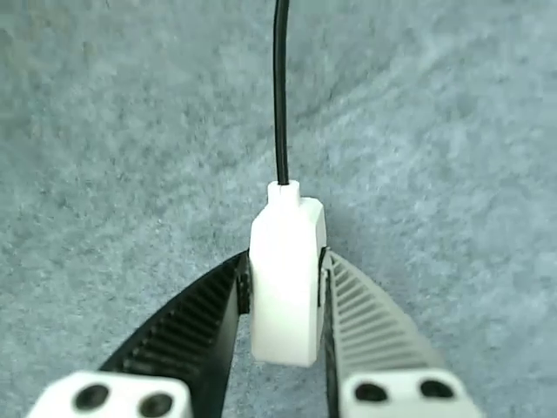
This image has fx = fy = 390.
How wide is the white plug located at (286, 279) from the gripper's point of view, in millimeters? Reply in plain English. To grasp the white plug located at (286, 279), the gripper must open about 22 millimeters.
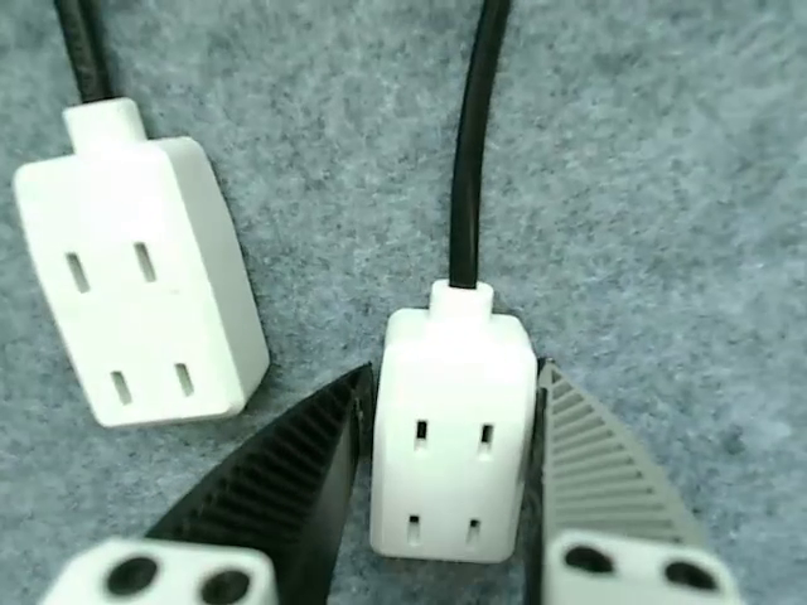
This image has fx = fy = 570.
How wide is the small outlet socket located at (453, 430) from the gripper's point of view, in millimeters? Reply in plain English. To grasp the small outlet socket located at (453, 430), the gripper must open about 29 millimeters.
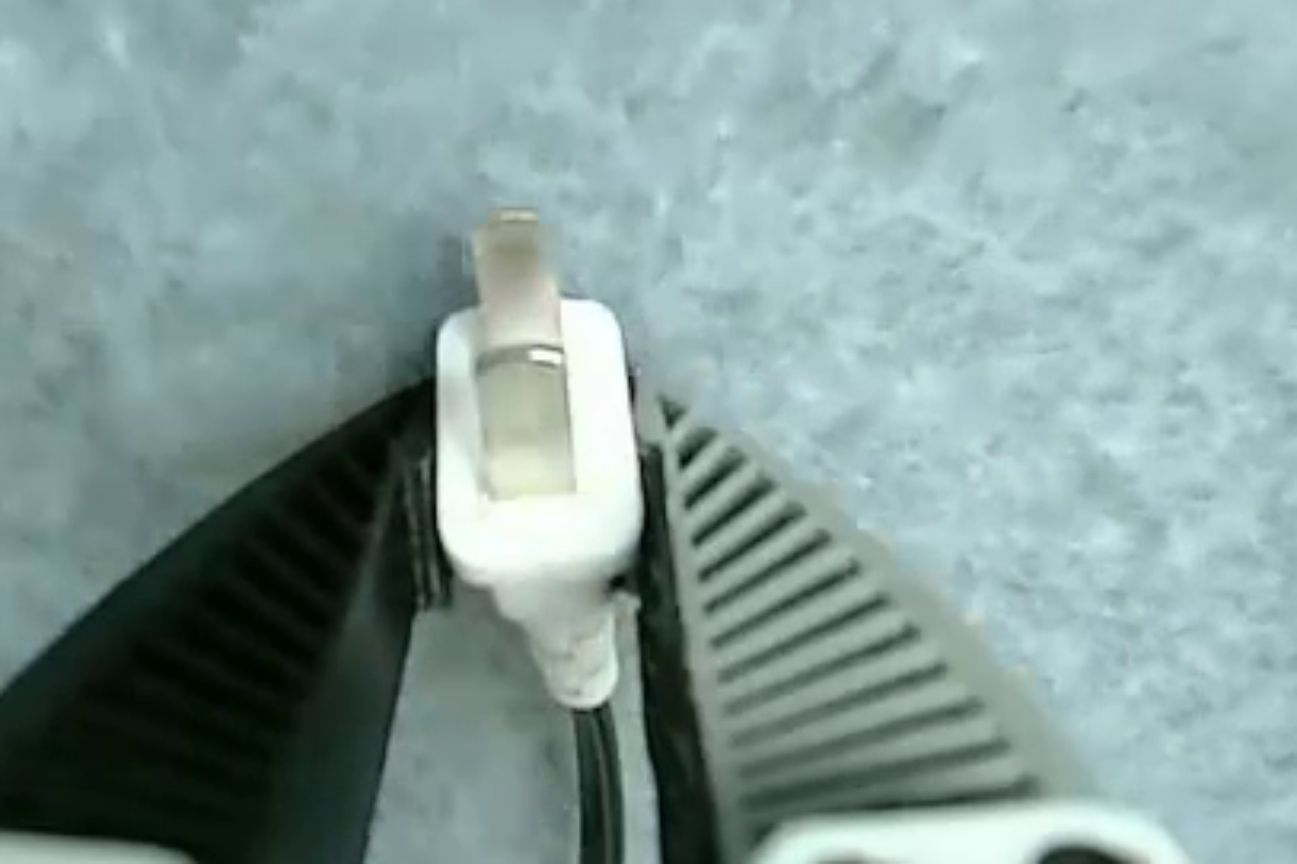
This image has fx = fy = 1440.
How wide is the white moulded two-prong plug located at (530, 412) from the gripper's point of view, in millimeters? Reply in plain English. To grasp the white moulded two-prong plug located at (530, 412), the gripper must open about 15 millimeters.
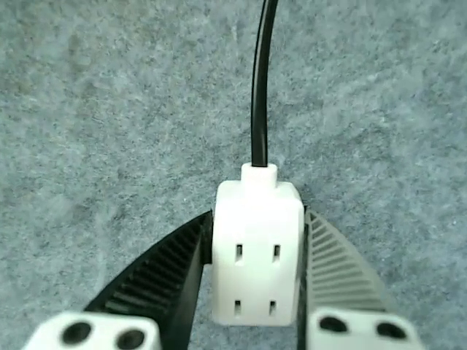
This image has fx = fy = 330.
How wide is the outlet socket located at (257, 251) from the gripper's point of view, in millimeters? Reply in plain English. To grasp the outlet socket located at (257, 251), the gripper must open about 30 millimeters.
